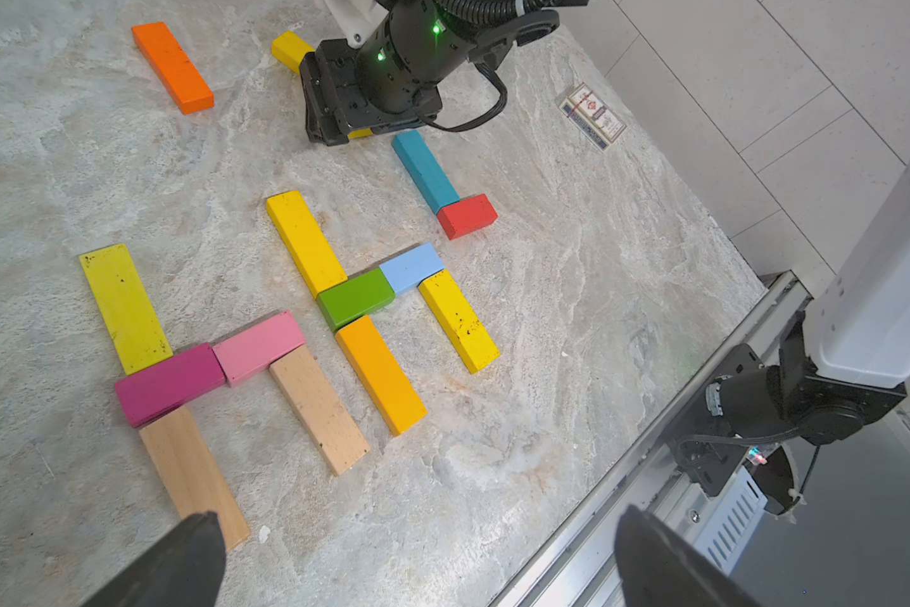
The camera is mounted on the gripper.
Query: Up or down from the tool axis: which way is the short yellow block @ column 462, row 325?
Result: down
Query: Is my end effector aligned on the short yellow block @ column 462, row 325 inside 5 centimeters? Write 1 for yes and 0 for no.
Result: 0
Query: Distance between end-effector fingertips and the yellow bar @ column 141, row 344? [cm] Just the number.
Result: 26.5
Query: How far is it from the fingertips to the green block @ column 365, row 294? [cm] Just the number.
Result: 26.7
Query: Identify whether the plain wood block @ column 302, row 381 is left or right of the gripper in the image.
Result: left
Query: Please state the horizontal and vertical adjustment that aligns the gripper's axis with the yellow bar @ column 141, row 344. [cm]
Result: 18.6 to the left / 7.2 down
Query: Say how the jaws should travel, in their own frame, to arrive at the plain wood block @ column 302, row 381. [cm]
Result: 8.7 to the left / 11.0 down / 18.3 forward
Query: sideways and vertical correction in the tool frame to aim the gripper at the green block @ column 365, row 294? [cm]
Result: 4.7 to the left / 7.9 down
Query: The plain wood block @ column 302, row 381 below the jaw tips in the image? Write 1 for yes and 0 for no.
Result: 0
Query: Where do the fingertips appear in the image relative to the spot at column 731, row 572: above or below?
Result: above
